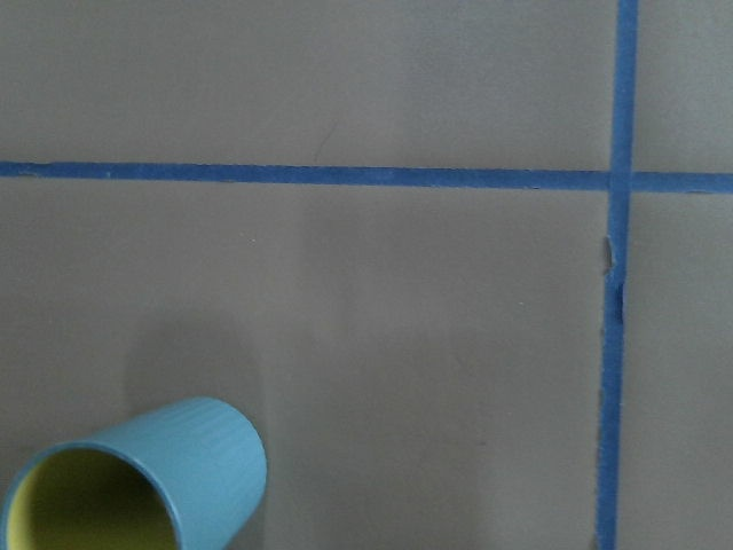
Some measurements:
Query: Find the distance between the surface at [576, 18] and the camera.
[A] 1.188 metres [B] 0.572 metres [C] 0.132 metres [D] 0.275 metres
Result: D
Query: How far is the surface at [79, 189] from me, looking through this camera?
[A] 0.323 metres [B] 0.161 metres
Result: A
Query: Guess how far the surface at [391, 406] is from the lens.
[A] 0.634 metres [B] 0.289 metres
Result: B
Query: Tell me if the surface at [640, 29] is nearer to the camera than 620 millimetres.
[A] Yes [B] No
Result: A
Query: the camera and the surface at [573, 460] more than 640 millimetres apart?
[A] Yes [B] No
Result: B
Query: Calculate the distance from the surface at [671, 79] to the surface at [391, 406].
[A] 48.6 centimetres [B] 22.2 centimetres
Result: B
